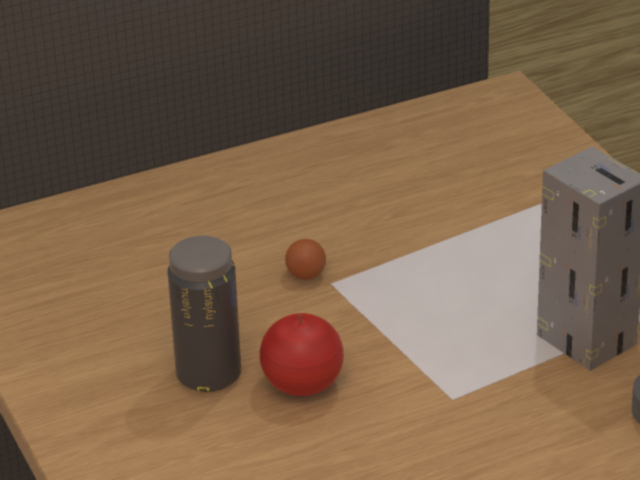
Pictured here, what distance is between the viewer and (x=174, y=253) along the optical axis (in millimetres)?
2066

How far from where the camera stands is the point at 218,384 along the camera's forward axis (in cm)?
212.0

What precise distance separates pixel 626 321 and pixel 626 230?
11.3 centimetres

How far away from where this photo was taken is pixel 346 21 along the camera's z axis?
8.499ft

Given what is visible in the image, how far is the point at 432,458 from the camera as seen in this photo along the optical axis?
2041mm

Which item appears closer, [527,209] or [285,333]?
[285,333]

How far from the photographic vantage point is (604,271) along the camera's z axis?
2078 millimetres

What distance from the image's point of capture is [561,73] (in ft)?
13.728

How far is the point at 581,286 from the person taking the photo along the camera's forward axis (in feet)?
6.877

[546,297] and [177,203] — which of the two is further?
[177,203]

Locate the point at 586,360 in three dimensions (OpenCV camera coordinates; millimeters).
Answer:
(261, 118, 2136)

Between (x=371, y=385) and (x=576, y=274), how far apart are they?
22.7 centimetres

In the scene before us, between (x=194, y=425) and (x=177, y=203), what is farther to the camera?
(x=177, y=203)

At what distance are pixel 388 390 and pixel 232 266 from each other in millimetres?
199

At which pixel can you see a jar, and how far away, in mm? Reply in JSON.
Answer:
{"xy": [204, 313], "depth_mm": 2068}

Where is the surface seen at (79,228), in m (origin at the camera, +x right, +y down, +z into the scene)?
(-0.261, -0.012, 2.366)

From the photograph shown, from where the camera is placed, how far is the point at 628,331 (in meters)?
2.151

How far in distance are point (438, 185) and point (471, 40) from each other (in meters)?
0.333

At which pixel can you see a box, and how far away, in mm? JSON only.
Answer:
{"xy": [589, 258], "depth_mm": 2069}
